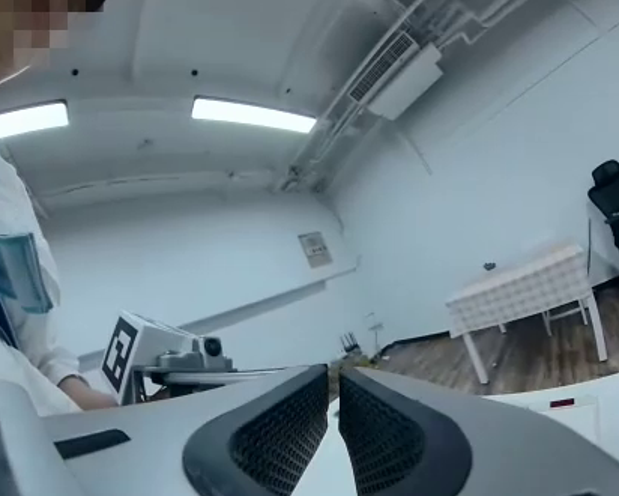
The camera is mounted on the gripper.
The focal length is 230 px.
Does point column 486, row 337 lie farther from the camera than point column 445, row 262? Return a boolean. -> false
What depth would a depth sensor at the camera report for point column 326, row 302 in meters? Digits only. -> 3.12
Find the depth of point column 510, row 393. (Unit: meters) Digits only. -> 1.01
How far away does point column 440, row 220 sit from the point where this was shot in meters? Digits only. -> 2.45
Seen from the camera, which is farther off, point column 520, row 268 or point column 263, row 347? -> point column 263, row 347
